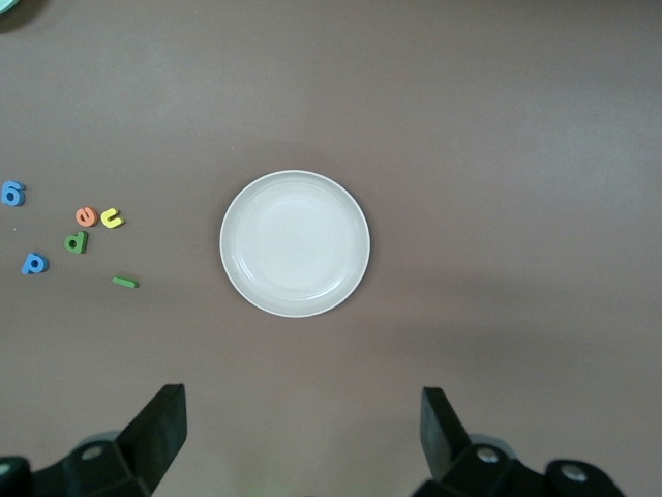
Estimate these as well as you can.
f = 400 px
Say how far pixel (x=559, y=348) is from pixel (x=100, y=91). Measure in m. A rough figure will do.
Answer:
0.73 m.
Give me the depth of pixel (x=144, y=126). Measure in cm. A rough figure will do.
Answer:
53 cm.
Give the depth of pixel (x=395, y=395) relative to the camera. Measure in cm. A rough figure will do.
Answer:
60 cm.
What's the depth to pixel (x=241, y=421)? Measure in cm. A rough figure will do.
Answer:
61 cm.
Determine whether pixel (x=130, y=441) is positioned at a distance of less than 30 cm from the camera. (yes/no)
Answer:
Yes.
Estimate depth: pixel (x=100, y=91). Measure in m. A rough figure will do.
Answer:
0.52 m.
